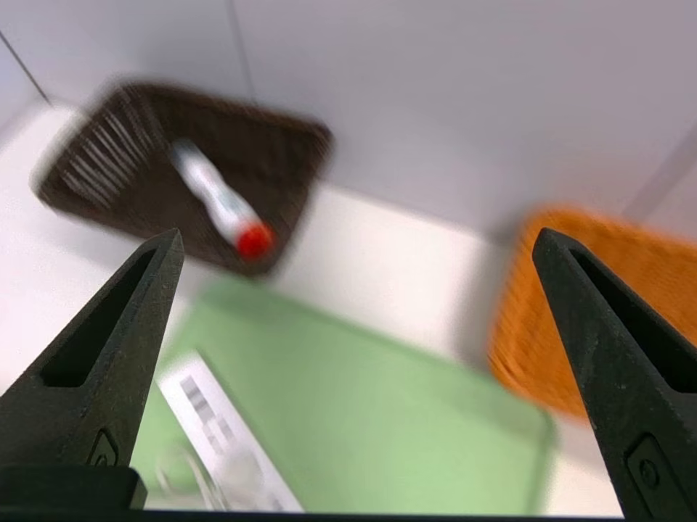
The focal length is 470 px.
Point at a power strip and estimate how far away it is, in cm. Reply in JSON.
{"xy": [220, 436], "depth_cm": 42.1}
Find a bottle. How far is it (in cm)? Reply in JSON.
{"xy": [242, 229], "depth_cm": 51.1}
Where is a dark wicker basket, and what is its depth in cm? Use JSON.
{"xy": [113, 183], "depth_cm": 59.7}
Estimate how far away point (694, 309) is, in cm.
45.5
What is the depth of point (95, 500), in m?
0.056
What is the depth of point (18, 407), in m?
0.069
